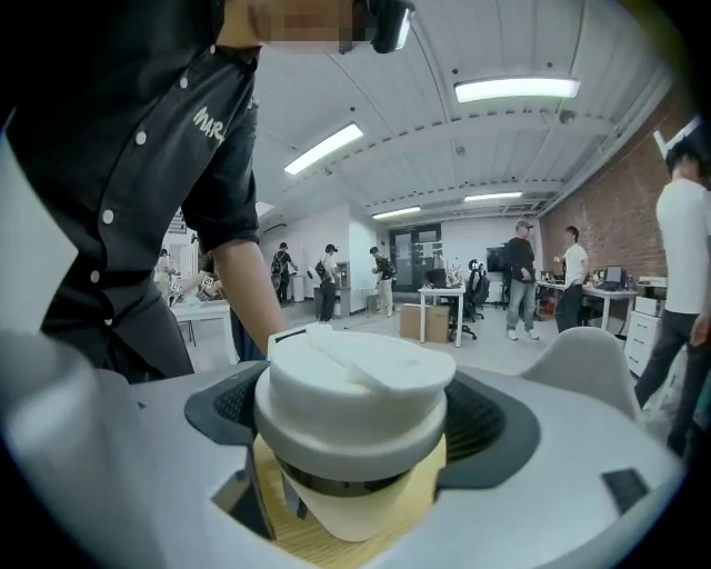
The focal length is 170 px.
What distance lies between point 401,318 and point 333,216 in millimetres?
3197

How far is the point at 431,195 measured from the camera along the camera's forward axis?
361.1 cm

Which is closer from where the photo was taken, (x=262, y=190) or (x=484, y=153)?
(x=484, y=153)

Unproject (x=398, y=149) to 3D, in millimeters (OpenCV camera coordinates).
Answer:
(652, -1912, 2017)

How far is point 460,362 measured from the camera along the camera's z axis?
1651 mm

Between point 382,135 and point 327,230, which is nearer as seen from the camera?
point 382,135

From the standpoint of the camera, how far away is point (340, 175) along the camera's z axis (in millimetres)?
2795

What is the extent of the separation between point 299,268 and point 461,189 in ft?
16.07

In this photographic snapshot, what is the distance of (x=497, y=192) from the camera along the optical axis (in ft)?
8.94

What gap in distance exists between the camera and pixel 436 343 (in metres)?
2.21

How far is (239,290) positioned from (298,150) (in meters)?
2.88

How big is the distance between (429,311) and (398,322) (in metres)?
1.19

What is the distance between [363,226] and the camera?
184.30 inches

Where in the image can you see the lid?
[356, 389]

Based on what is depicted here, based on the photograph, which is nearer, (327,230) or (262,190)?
(262,190)

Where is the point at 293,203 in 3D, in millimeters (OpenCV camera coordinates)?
(-1571, -2079, 4110)

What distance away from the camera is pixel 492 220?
395.4 centimetres

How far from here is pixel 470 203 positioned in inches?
141.98
